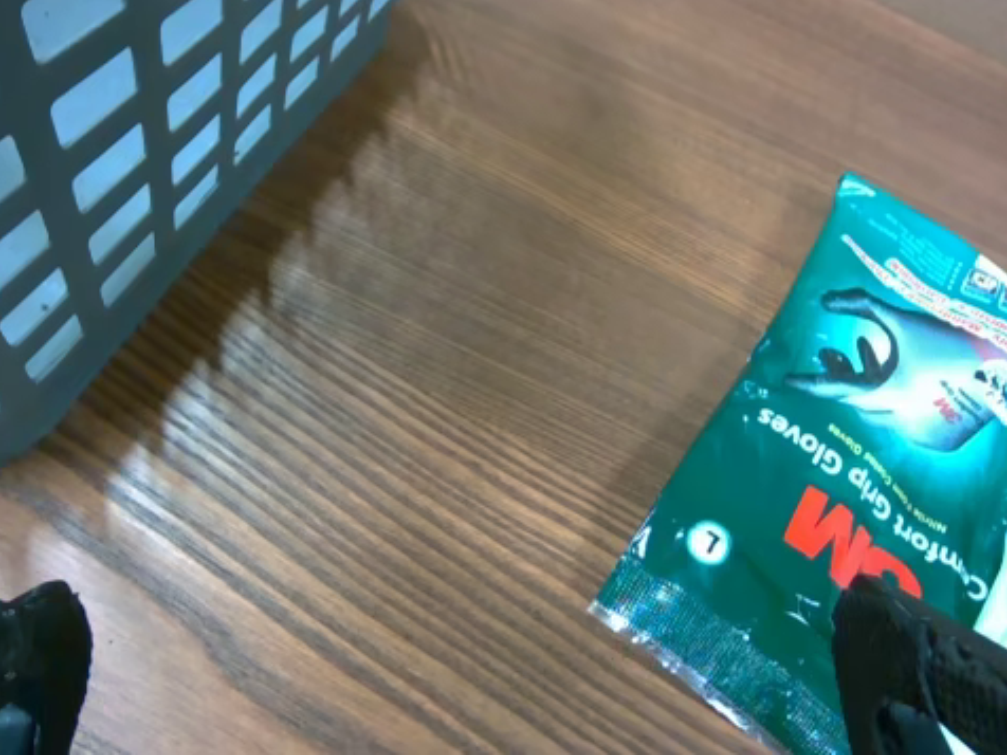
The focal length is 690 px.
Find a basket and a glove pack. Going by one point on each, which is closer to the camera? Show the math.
Basket: at (51, 166), depth: about 15.4 cm
Glove pack: at (879, 451), depth: about 28.1 cm
Compare the depths: 15.4 < 28.1
Closer: basket
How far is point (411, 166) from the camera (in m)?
0.332
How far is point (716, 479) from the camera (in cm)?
26.0
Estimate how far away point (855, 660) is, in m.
0.087
